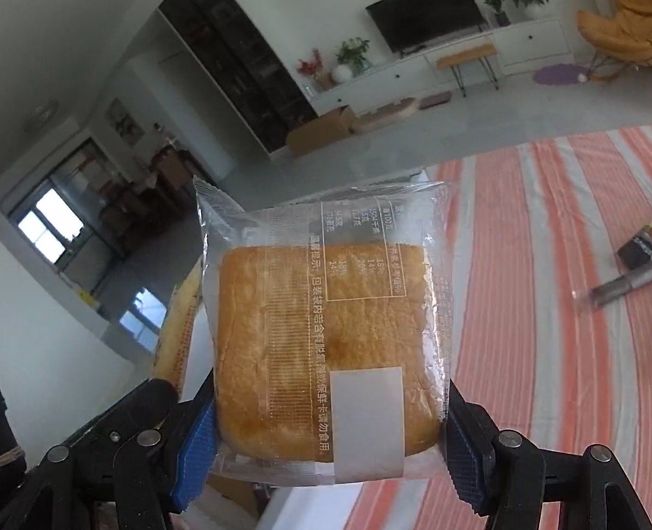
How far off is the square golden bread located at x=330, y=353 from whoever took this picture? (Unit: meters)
About 0.09m from the camera.
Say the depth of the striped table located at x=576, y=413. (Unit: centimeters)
Somewhere near 21cm.
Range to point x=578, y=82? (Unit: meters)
The camera is 1.51m from point x=578, y=82.
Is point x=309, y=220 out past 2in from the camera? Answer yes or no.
yes
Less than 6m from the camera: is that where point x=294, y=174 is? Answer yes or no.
yes
